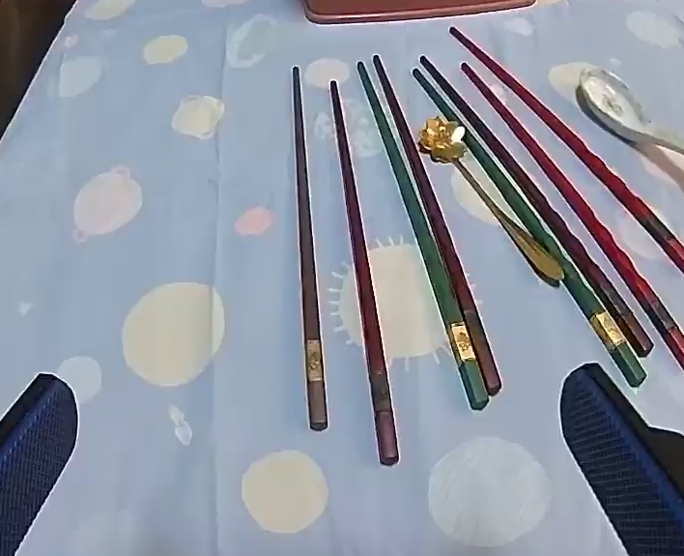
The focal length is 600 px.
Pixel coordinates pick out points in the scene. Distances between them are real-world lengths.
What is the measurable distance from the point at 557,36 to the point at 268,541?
377mm

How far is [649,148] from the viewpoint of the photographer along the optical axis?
0.32m

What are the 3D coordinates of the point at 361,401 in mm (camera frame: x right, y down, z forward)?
(9, 53, 249)

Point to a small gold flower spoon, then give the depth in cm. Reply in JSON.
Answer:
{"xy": [491, 200], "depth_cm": 30.7}

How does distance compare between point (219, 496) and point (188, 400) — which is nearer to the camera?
point (219, 496)

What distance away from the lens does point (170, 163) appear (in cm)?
32.9

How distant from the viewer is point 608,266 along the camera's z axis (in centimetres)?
28.1

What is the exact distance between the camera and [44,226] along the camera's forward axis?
308mm

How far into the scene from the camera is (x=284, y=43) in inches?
15.42

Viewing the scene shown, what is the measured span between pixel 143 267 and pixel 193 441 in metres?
0.10

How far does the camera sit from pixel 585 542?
206 millimetres

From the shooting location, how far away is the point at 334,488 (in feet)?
0.74

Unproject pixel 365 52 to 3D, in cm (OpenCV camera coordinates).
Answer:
(1.7, -15.2, 38.3)

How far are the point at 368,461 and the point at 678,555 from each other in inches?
6.76

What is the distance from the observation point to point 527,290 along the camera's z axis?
275 millimetres

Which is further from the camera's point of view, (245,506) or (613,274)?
(613,274)

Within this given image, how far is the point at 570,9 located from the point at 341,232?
28.6 centimetres

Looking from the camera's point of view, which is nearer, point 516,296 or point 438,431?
point 438,431

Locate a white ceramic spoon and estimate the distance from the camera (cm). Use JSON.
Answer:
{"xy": [641, 128], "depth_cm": 32.4}
